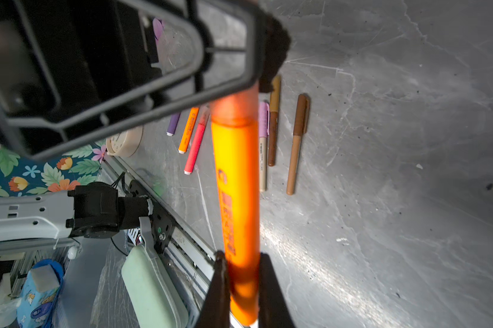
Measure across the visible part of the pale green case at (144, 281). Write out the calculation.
Actual size ≈ 8.4 cm
Edges: (126, 288), (167, 274)
Apparent size = √((167 − 126)² + (288 − 274)²) = 43 px
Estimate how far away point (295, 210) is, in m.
0.28
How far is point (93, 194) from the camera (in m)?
0.36
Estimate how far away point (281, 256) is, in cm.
28.0
